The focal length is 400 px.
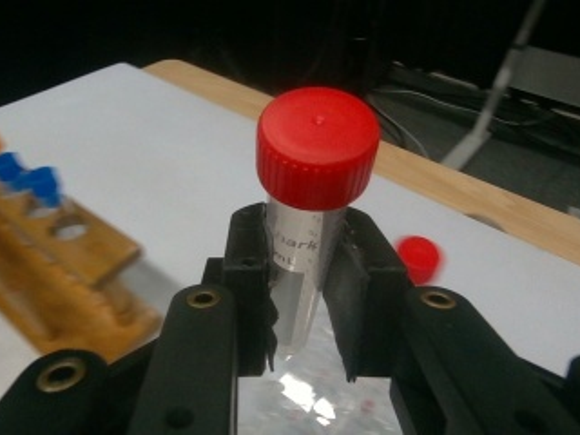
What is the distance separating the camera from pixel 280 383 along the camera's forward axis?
0.247 metres

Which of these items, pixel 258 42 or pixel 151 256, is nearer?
pixel 151 256

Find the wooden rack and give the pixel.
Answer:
(28, 249)

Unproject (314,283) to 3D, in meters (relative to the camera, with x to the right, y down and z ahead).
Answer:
(0.005, 0.014, 0.085)

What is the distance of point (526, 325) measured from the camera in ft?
1.001

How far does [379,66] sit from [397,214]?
63.76 inches

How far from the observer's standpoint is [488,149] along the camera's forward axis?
164.6cm

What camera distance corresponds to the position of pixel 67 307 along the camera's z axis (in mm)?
264

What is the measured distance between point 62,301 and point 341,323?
253 mm

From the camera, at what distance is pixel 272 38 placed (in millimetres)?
1467

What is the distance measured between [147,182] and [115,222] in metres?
0.061

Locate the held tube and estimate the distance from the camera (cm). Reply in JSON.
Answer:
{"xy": [309, 236], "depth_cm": 7.2}

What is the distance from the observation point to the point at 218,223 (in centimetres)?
35.7

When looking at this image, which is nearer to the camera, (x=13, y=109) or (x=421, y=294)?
(x=421, y=294)

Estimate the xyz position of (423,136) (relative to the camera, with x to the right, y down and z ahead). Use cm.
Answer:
(54.5, -33.3, 167.2)

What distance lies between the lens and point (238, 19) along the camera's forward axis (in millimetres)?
1460

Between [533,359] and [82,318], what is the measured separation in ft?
1.026

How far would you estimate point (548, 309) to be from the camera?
0.318 metres

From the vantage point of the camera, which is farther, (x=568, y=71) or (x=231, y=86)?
(x=568, y=71)
